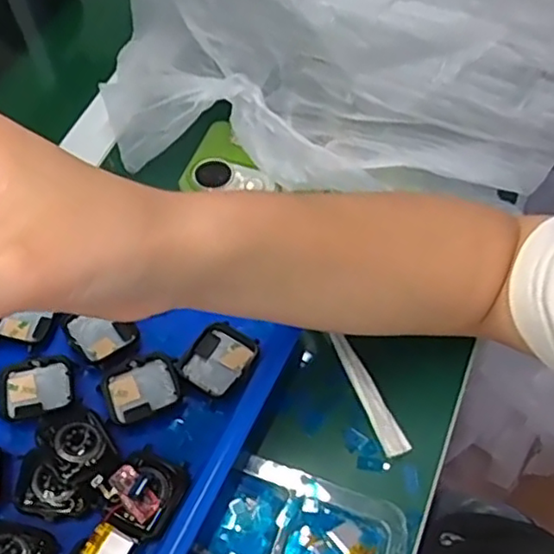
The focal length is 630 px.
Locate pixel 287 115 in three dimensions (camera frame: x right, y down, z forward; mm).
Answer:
(6, -113, 472)

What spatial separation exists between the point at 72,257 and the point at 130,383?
0.180 meters

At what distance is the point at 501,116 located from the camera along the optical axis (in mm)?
417

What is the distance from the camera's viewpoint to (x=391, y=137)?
45.0cm

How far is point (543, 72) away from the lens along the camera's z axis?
40.8cm

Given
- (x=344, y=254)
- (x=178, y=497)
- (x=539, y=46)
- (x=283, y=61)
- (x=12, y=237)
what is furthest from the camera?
(x=283, y=61)

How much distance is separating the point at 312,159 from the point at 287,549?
0.231m

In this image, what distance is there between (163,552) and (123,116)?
0.310 m

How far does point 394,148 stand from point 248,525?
0.862ft

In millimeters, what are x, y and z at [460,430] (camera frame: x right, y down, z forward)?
(220, 187, 772)

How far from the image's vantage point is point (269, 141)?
41.7 cm

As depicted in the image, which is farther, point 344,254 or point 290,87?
point 290,87

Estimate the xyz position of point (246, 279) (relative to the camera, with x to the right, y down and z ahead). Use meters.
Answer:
(-0.012, 0.002, 0.246)

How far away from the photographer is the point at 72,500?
0.306 meters

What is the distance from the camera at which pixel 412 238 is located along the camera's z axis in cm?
29.8

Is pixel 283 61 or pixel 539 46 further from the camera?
pixel 283 61

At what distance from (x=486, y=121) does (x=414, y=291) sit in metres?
0.167

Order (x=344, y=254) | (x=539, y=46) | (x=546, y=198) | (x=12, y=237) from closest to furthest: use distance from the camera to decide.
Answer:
(x=12, y=237), (x=344, y=254), (x=539, y=46), (x=546, y=198)

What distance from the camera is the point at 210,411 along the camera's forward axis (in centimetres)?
34.7

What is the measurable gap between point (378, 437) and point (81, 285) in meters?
0.220

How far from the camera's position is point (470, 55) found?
418 millimetres

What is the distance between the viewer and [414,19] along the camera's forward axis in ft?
1.380
